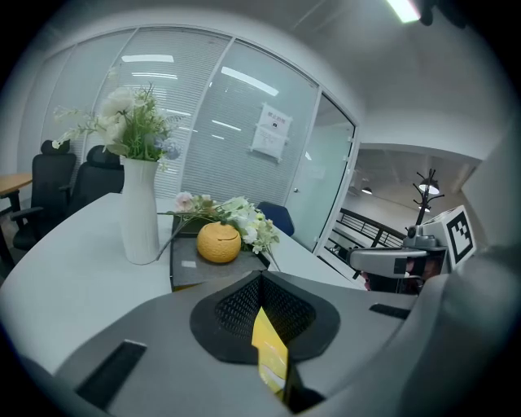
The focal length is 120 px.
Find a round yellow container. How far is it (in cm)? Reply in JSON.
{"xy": [219, 243], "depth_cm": 22.4}
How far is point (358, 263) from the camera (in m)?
0.126
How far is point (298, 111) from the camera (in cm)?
108.5
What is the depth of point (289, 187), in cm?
136.8
